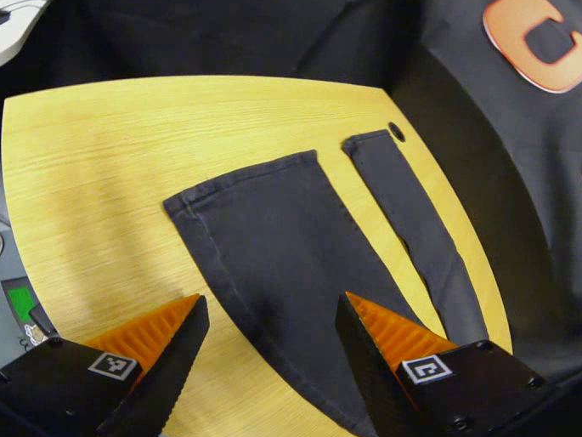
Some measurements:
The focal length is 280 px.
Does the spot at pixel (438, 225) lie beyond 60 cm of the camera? no
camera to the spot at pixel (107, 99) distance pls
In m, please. 0.178 m
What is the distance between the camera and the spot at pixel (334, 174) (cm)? 30.7 cm
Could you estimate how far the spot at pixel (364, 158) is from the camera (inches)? 13.8 in
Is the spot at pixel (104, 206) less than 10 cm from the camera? no
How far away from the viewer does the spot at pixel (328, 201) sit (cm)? 27.9 cm
